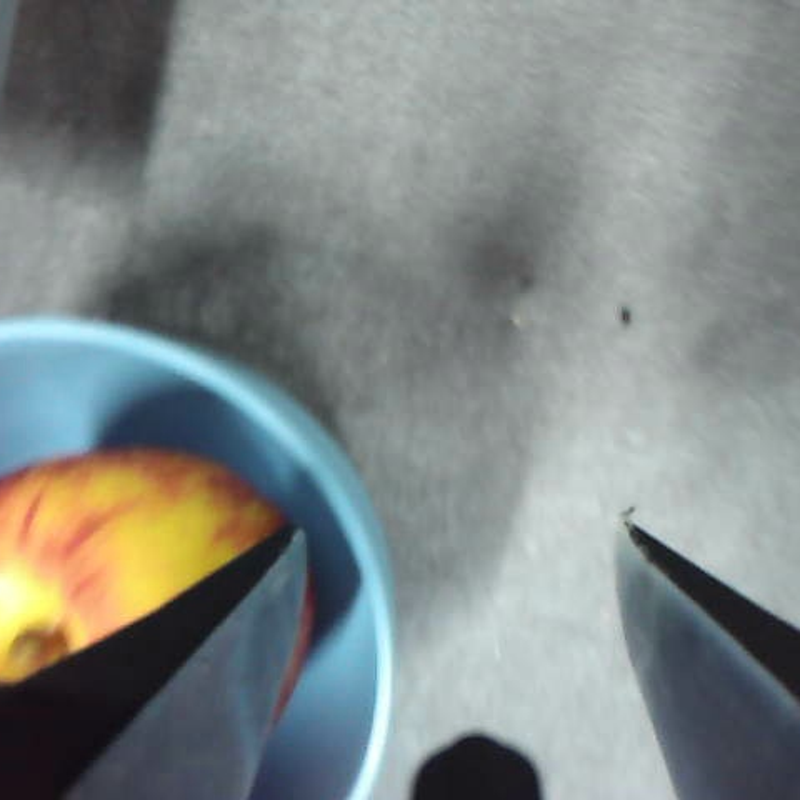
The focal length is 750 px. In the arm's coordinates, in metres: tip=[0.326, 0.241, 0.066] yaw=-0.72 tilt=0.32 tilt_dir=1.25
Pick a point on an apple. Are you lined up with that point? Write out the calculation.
Apple: at (87, 532)
Spot straight below the gripper: (491, 487)
Offset right in the picture ≈ -0.066 m
Offset up in the picture ≈ 0.002 m
Picture right, in the arm's axes = (cos(yaw), sin(yaw)) = (cos(-0.72), sin(-0.72)) = (0.752, -0.659)
Picture up, in the arm's axes = (-sin(yaw), cos(yaw)) = (0.659, 0.752)
Move = offset right × picture right + offset up × picture up = -0.066 × (0.752, -0.659) + 0.002 × (0.659, 0.752) = (-0.048, 0.045) m
New position = tip + move = (0.326, 0.241) + (-0.048, 0.045) = (0.278, 0.286) m
Length of the move = √((-0.048)² + 0.045²) = 0.066 m
Lined up (within 0.02 m)? 0.066 ≥ 0.02, so no
